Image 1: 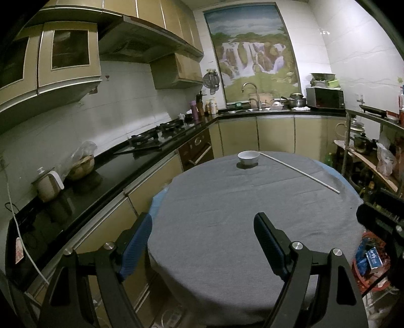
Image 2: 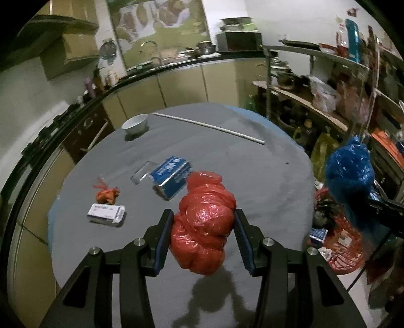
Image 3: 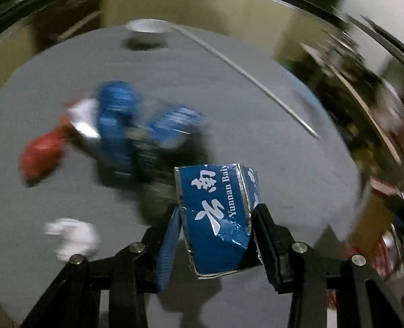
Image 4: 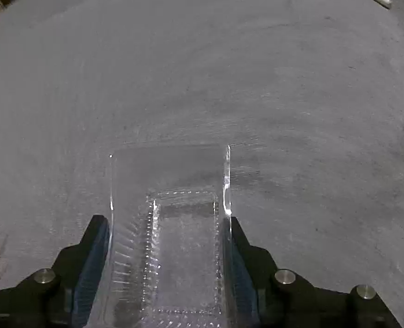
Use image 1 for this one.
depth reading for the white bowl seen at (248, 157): 29.7 inches.
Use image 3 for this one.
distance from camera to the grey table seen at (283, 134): 13.3 inches.
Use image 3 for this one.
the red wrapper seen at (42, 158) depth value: 7.9 inches.
